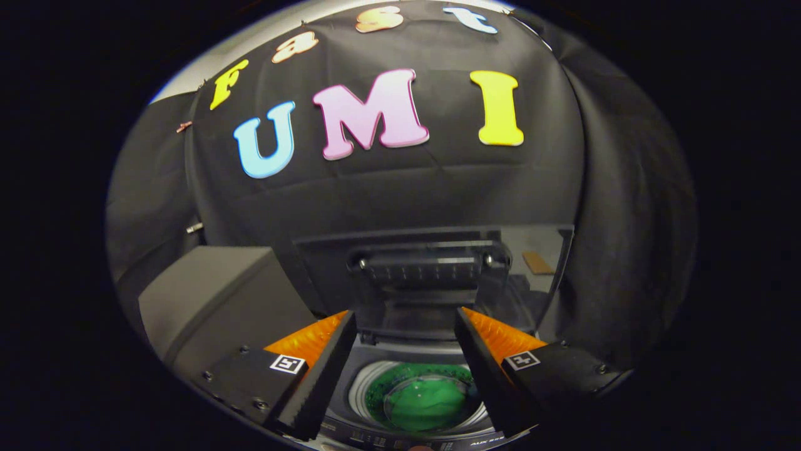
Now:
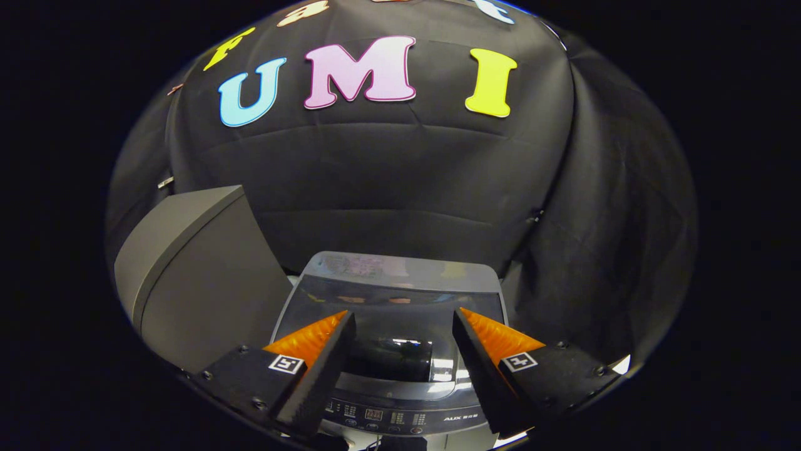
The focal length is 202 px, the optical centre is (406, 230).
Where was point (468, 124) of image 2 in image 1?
[486, 158]
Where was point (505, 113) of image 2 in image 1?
[520, 139]
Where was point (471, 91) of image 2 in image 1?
[482, 121]
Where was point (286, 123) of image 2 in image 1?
[309, 174]
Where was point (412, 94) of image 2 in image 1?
[425, 135]
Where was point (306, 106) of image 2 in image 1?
[325, 156]
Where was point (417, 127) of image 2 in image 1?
[438, 169]
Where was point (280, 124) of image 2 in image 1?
[303, 175]
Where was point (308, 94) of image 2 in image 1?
[325, 143]
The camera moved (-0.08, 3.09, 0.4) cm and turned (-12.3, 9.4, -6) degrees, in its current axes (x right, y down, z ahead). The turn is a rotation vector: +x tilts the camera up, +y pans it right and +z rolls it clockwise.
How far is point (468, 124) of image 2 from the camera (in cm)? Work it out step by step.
Same point in image 1: (486, 158)
Lens distortion: too large to triangulate
Depth ~ 55.9 cm
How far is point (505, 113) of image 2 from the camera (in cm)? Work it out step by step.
Same point in image 1: (520, 139)
Lens distortion: too large to triangulate
Depth ~ 51.7 cm
